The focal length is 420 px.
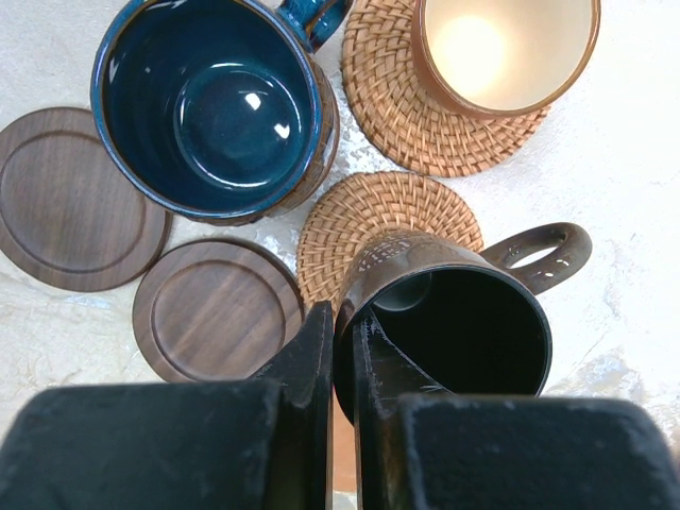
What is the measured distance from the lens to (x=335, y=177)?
0.21 metres

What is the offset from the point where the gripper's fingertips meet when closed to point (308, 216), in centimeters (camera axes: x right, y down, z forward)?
(-1.9, -4.1, 6.2)

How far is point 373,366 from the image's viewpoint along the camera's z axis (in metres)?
0.09

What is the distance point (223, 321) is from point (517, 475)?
8.07 inches

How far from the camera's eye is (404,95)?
7.86 inches

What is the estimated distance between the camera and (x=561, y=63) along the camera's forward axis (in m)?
0.15

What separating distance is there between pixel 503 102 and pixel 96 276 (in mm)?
203

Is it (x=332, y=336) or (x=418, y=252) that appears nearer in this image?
(x=332, y=336)

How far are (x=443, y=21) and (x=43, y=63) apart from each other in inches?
7.30

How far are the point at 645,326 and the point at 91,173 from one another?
0.31 metres

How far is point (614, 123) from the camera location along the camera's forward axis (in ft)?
0.70

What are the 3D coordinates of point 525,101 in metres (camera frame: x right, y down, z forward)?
(0.064, -0.058, 0.151)

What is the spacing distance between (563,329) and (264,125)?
0.20 metres

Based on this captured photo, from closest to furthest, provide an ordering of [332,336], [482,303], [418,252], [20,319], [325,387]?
1. [325,387]
2. [332,336]
3. [418,252]
4. [482,303]
5. [20,319]

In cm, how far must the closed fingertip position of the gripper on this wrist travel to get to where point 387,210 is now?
7.8

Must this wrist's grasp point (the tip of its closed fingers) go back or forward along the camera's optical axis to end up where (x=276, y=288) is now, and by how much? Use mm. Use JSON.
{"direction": "forward", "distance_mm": 66}

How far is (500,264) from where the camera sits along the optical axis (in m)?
0.14

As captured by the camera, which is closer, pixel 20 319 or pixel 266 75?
pixel 266 75

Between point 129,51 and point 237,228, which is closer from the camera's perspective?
point 129,51

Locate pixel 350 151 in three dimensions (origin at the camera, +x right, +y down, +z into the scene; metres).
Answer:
(0.001, -0.055, 0.209)

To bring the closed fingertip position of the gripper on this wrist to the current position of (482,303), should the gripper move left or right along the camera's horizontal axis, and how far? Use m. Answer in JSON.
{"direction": "right", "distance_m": 0.052}

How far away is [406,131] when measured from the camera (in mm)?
203

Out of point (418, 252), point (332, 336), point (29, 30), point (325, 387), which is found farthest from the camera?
point (29, 30)

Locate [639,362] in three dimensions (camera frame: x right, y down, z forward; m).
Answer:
(0.173, 0.060, 0.245)

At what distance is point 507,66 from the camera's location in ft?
0.60

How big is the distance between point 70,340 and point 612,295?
0.30 meters

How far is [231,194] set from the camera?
0.636 feet
